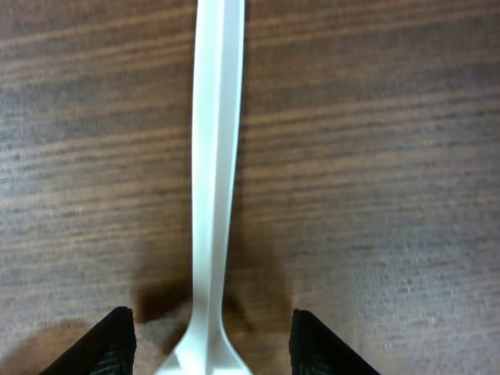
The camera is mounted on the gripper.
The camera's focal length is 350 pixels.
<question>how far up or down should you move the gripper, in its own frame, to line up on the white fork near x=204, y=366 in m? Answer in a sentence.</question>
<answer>On the wrist cam picture, the white fork near x=204, y=366 is away from where the fingers aim, vertically, by 0.013 m down.</answer>
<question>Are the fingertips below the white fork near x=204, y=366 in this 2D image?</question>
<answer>No.</answer>
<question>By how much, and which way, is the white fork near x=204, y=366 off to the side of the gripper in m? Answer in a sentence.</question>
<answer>For the fingers to line up with the white fork near x=204, y=366, the hand should shift 0.002 m left.</answer>
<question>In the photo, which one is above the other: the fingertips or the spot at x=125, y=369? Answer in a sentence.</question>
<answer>The fingertips appear above the spot at x=125, y=369 in the photo.</answer>
